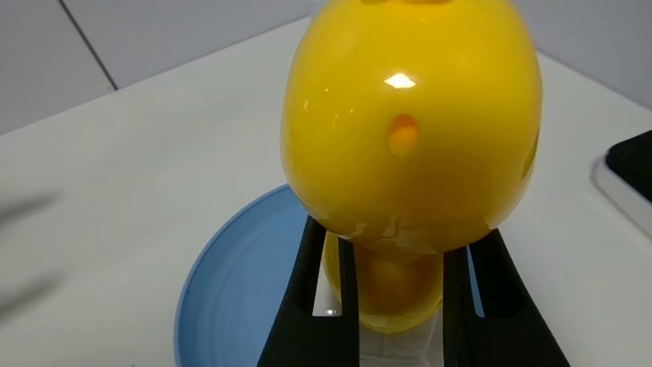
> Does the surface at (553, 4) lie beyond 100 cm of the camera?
No.
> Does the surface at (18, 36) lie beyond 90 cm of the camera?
No.
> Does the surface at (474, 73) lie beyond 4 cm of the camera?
Yes.
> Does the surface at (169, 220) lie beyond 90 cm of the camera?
No.
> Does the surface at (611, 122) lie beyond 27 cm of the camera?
Yes.
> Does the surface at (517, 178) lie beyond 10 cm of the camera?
No.
